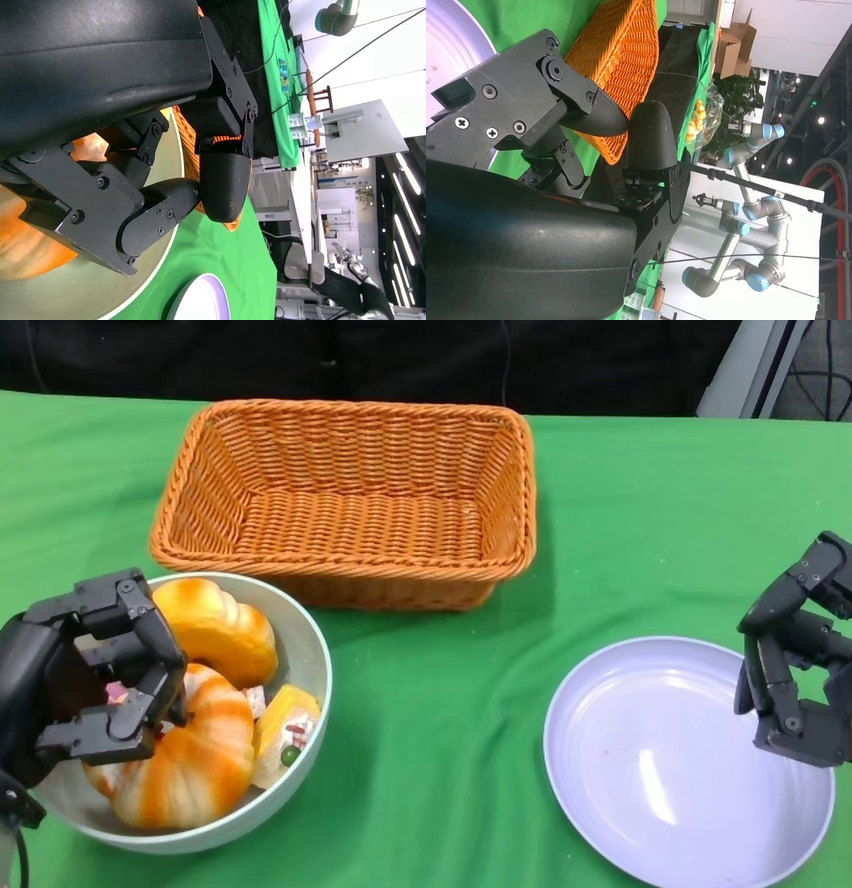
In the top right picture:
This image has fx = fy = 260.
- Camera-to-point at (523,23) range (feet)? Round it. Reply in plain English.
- About 1 ft.
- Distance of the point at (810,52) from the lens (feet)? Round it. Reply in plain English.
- The depth is 8 ft.
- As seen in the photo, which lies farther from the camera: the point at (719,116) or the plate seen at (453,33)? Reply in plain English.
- the point at (719,116)
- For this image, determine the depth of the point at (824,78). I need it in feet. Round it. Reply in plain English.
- About 15 ft.
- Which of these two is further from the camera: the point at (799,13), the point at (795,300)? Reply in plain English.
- It's the point at (799,13).
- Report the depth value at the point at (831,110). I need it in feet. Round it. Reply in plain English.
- That's 15 ft.
